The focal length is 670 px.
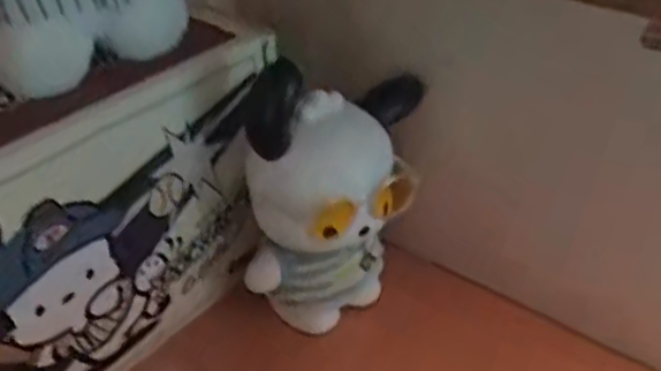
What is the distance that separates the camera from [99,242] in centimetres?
37.7

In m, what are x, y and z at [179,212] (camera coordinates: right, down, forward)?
(-0.094, 0.017, 0.420)

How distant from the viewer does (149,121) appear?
38.7 cm

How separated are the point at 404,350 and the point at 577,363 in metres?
0.129

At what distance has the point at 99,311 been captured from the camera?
1.305ft

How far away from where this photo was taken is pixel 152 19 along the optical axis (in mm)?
379

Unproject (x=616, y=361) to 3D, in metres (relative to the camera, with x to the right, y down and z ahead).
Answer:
(0.205, 0.126, 0.484)

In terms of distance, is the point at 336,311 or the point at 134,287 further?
the point at 336,311

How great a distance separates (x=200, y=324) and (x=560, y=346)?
269mm

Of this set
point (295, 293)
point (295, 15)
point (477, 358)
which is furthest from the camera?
point (295, 15)

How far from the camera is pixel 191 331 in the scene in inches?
20.36

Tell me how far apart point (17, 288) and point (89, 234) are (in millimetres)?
45

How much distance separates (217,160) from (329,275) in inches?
4.40

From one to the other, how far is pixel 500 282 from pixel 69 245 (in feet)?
0.991

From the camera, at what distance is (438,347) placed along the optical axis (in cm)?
52.7

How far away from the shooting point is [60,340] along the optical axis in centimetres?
38.2

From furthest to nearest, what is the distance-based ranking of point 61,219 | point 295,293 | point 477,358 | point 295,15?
point 295,15 → point 477,358 → point 295,293 → point 61,219

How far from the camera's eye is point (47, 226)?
346 millimetres

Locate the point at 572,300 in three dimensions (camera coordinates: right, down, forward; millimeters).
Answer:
(166, 79, 462)

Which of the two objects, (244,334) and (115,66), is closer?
(115,66)

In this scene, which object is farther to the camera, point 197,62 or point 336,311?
point 336,311

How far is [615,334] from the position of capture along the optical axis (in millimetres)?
467

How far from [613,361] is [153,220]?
33.6 cm
